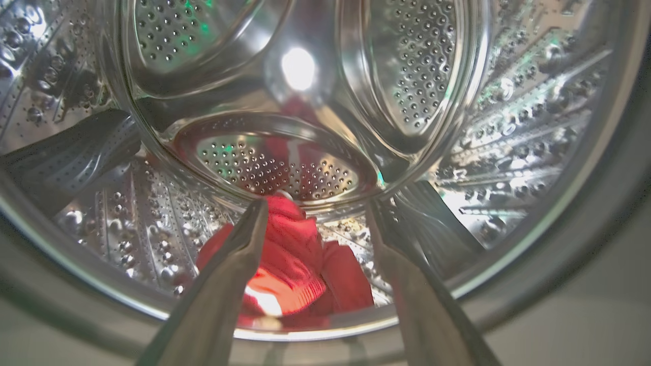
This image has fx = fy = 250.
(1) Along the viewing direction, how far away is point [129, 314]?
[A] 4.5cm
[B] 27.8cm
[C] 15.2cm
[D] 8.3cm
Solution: [C]
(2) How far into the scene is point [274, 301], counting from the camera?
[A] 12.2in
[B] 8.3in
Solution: [B]
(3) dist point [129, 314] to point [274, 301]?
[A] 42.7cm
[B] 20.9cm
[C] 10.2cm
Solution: [C]
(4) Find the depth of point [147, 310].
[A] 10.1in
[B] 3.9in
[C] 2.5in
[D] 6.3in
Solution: [D]
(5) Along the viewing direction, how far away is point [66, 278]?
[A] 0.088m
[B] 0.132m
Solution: [B]
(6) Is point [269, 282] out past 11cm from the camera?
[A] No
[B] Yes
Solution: [B]
